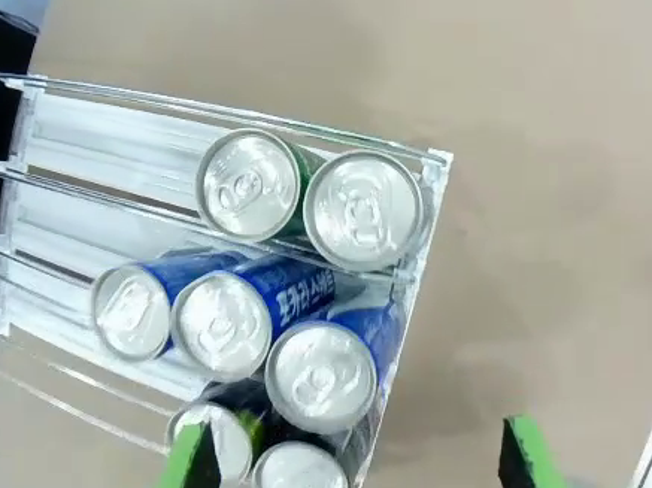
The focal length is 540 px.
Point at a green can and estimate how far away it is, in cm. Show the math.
Location: (254, 176)
Edge pixels: (240, 238), (269, 133)
Size in pixels = sqrt((269 - 240)^2 + (238 - 133)^2) = 109 px
Real size ≈ 5.0 cm
Distance = focal length * real size / size in pixels = 540 * 5.0 / 109 = 24.8 cm
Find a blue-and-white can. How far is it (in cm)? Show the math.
Location: (230, 317)
Edge pixels: (220, 270), (280, 335)
Size in pixels = sqrt((280 - 220)^2 + (335 - 270)^2) = 88 px
Real size ≈ 4.1 cm
Distance = focal length * real size / size in pixels = 540 * 4.1 / 88 = 25.2 cm
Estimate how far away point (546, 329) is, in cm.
36.0
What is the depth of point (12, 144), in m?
0.414
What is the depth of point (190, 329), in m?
0.252
